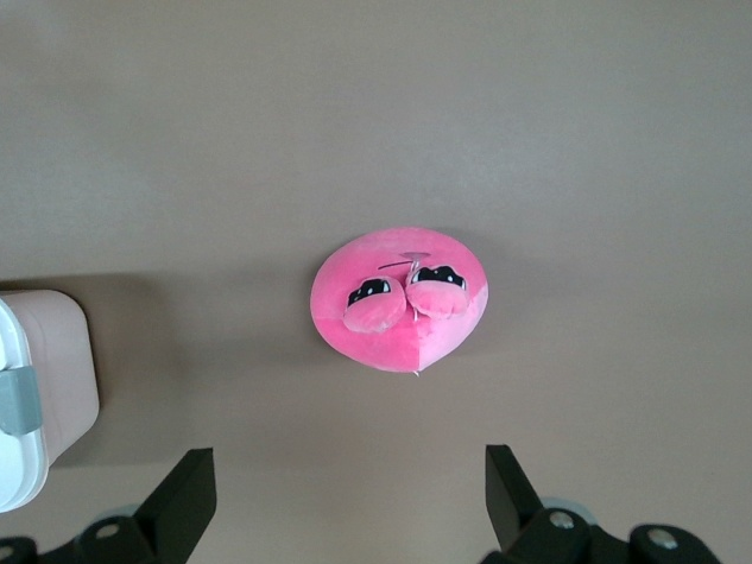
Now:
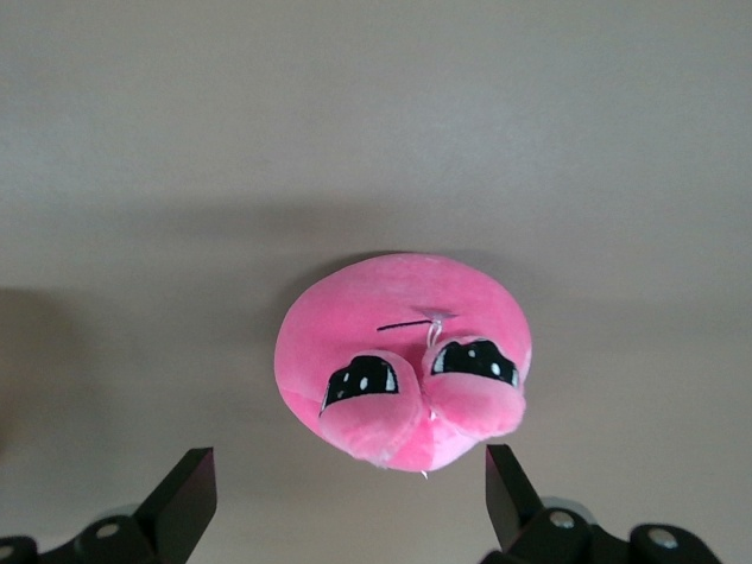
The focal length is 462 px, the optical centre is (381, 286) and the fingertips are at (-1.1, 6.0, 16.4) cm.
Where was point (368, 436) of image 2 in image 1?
[373, 316]
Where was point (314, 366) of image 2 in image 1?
[338, 296]
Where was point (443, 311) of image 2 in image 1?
[420, 254]
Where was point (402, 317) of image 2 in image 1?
[394, 260]
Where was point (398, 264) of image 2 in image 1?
[391, 231]
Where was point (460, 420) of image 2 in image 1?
[428, 306]
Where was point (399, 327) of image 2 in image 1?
[392, 265]
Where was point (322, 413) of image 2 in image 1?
[345, 314]
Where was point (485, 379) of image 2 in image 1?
[443, 283]
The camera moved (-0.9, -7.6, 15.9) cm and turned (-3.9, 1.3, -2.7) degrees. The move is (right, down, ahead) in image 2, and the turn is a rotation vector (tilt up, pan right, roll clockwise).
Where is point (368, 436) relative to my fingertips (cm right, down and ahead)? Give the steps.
Same point in image 1: (373, 316)
Lens distortion: small
Without the rotation = (373, 316) rotated by (3.9, -1.3, 2.7) degrees = (362, 284)
Shift in y = 284 - 436 = -152 px
Pixels from centre = 284 - 286 = -2 px
Depth = (focal length * move down - pixels from centre * move ahead) / shift = (462 * (-7.6) - (-2) * 15.9) / (-152) = (-3511.2 - (-31.8)) / (-152) = -3479.4 / (-152) = 22.9 cm
Right of the camera = (x - centre x) * depth / focal length = (368 - 381) * 22.9 / 462 = -0.6 cm
Down from the camera = (y - centre y) * depth / focal length = (436 - 286) * 22.9 / 462 = 7.4 cm
Offset = (right, down, depth) - fingertips = (-0.6, 7.4, 22.9) - (-1.1, 6.0, 16.4) = (0.5, 1.4, 6.5) cm
Between the fingers? no
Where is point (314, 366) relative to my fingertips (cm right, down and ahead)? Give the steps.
Same point in image 1: (338, 296)
Lens distortion: small
Without the rotation = (338, 296) rotated by (3.9, -1.3, 2.7) degrees = (328, 262)
Shift in y = 262 - 366 = -104 px
Pixels from centre = 262 - 286 = -24 px
Depth = (focal length * move down - pixels from centre * move ahead) / shift = (462 * (-7.6) - (-24) * 15.9) / (-104) = (-3511.2 - (-381.6)) / (-104) = -3129.6 / (-104) = 30.1 cm
Right of the camera = (x - centre x) * depth / focal length = (314 - 381) * 30.1 / 462 = -4.4 cm
Down from the camera = (y - centre y) * depth / focal length = (366 - 286) * 30.1 / 462 = 5.2 cm
Offset = (right, down, depth) - fingertips = (-4.4, 5.2, 30.1) - (-1.1, 6.0, 16.4) = (-3.3, -0.8, 13.7) cm
Between the fingers? no
